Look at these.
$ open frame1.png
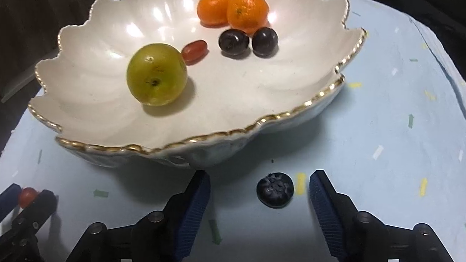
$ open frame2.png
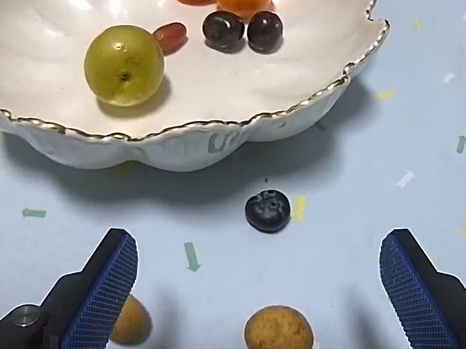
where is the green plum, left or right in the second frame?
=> Left
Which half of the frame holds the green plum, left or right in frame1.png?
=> Left
